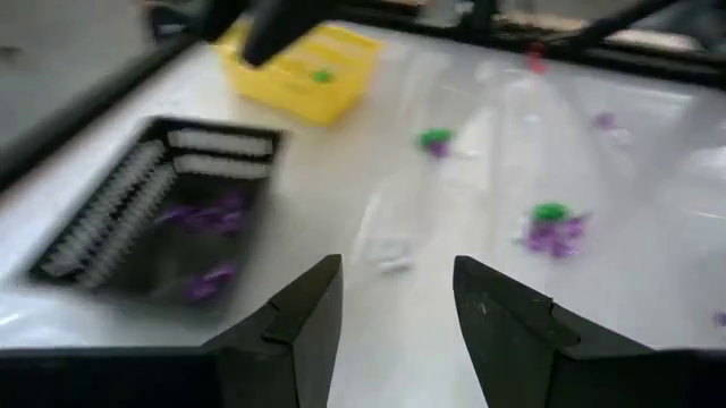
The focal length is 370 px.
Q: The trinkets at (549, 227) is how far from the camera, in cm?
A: 30.9
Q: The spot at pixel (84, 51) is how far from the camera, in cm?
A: 205.6
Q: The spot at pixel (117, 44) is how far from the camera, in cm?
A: 212.8
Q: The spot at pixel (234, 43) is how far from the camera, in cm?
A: 39.6
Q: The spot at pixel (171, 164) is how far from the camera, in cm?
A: 30.6
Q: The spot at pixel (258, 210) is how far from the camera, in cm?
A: 25.7
